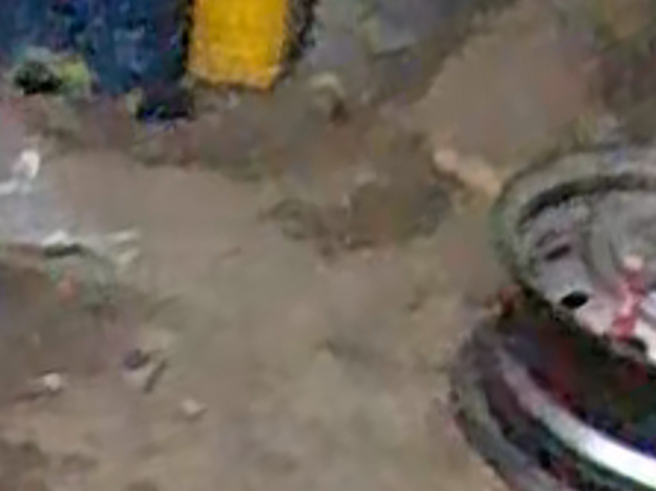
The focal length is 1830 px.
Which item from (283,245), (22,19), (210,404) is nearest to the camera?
(210,404)

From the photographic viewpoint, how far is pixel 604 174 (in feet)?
4.722

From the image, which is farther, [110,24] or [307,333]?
[110,24]

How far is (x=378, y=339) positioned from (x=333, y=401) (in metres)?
0.091

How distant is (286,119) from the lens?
5.670 feet

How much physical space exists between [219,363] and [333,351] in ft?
0.318

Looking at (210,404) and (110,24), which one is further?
(110,24)

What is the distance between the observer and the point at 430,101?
6.145ft

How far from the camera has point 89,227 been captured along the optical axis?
1468 millimetres

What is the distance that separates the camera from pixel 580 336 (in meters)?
1.290

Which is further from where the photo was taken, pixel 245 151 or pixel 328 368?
pixel 245 151

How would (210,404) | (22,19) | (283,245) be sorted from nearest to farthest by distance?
(210,404) < (283,245) < (22,19)

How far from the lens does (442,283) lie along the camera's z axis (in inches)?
60.34

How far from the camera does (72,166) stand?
158.9 centimetres

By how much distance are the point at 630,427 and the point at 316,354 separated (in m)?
0.261

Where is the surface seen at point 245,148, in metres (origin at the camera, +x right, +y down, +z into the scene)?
(-0.075, -0.089, 1.669)

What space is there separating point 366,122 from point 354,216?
19.7cm

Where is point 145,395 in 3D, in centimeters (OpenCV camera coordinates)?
(-13.3, 11.0, 132.8)

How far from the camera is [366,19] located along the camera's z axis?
6.193ft

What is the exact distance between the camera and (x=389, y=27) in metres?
1.898

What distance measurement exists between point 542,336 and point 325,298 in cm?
21.4

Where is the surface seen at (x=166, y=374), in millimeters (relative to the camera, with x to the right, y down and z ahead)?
(-120, 96, 1352)

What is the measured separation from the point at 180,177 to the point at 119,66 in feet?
0.811
